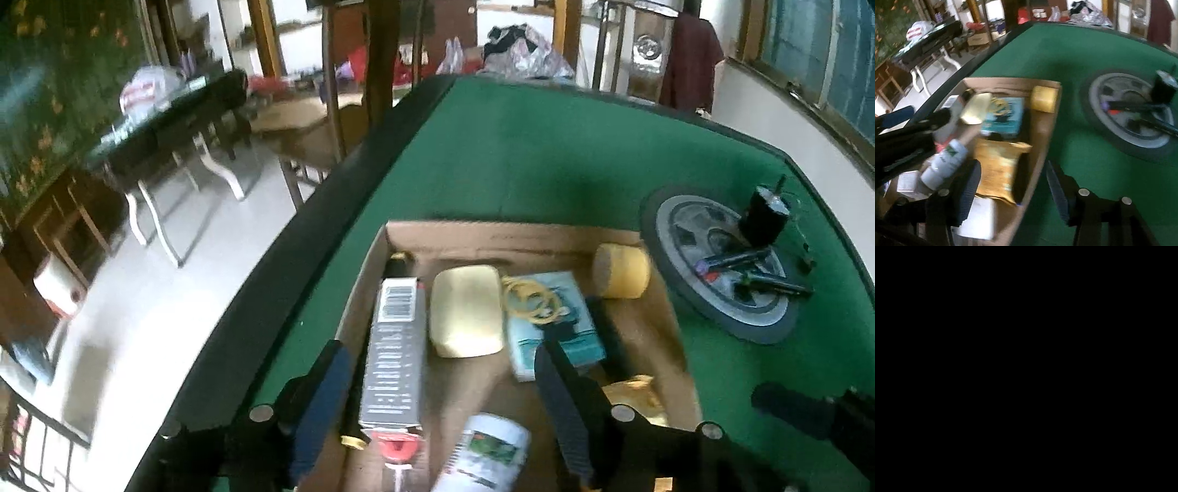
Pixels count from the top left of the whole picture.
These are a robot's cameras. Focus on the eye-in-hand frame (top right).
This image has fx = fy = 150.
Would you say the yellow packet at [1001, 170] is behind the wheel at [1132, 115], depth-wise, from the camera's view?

no

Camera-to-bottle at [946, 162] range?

approx. 17.7 cm

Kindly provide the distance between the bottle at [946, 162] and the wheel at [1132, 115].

approx. 29.5 cm

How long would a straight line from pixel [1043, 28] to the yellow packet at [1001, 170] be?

approx. 56.7 cm

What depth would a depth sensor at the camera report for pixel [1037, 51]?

approx. 39.1 cm

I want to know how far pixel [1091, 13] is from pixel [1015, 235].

approx. 183.9 cm

